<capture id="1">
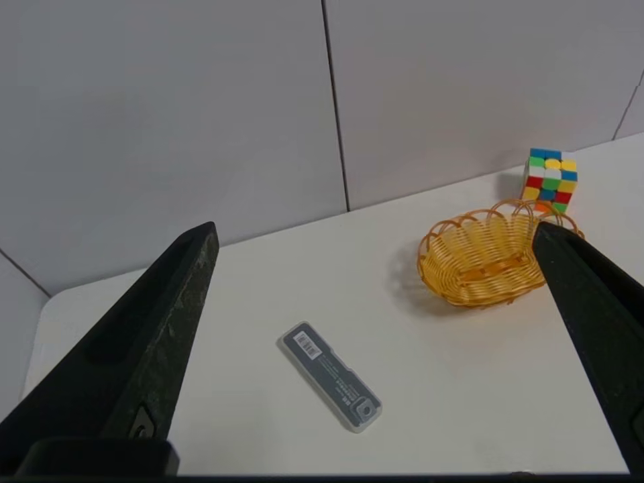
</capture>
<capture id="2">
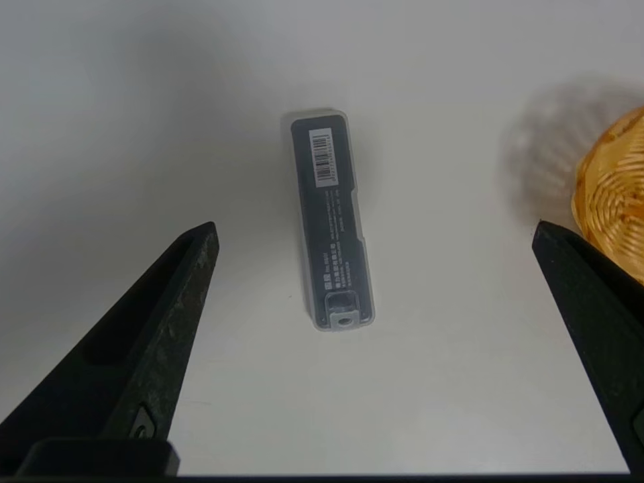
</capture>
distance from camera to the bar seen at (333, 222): 10 inches
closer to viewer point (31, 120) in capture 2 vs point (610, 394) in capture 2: point (610, 394) in capture 2
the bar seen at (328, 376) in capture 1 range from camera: 17 inches
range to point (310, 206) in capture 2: 10 inches
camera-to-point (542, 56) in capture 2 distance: 11 inches
